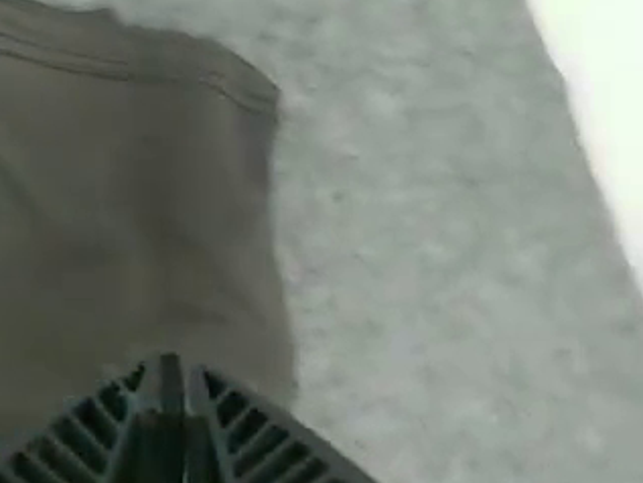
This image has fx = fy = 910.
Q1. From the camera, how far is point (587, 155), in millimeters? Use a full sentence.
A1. Relative to the camera, point (587, 155) sits at a depth of 519 millimeters.

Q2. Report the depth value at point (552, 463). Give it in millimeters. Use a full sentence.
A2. The depth of point (552, 463) is 449 millimeters.

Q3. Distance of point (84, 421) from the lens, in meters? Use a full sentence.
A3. In this image, the depth of point (84, 421) is roughly 0.120 meters.

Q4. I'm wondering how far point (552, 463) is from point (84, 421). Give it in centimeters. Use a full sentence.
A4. In the real scene, point (84, 421) and point (552, 463) are separated by 36.8 centimeters, point to point.

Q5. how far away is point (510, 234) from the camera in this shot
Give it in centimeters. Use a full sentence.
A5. The depth of point (510, 234) is 47.4 centimeters.

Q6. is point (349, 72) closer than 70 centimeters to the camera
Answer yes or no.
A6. Yes

